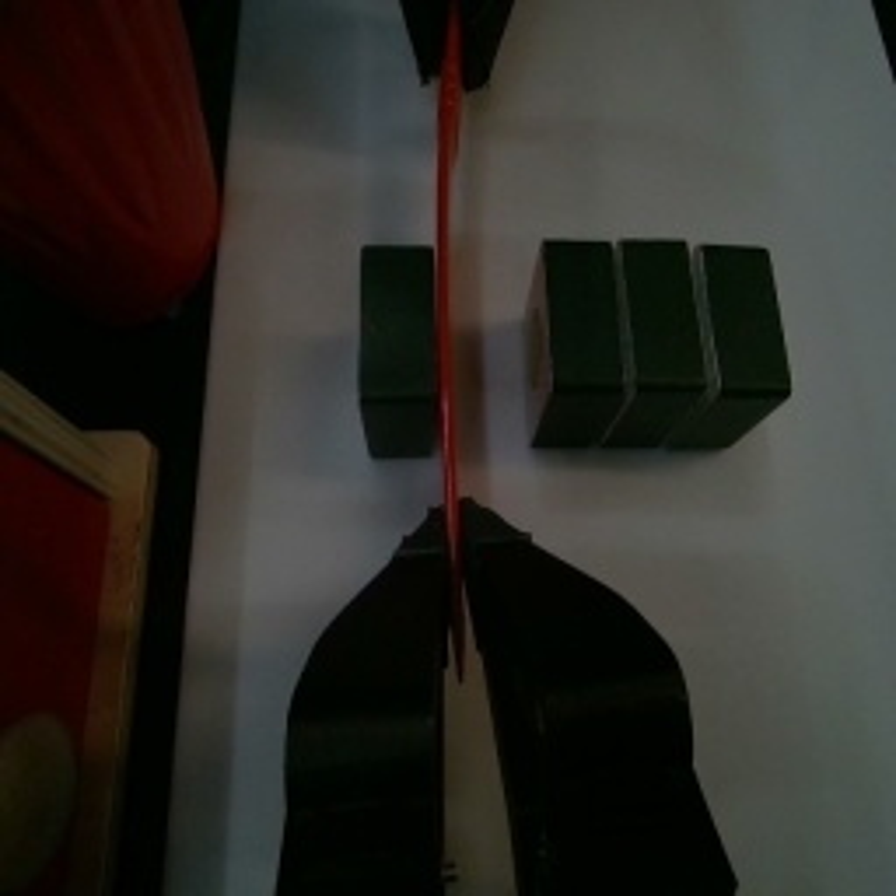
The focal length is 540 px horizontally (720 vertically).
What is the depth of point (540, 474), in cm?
16.1
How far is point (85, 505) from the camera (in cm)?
14.1
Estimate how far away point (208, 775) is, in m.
0.138
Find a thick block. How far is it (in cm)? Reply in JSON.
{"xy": [397, 372], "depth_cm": 13.0}
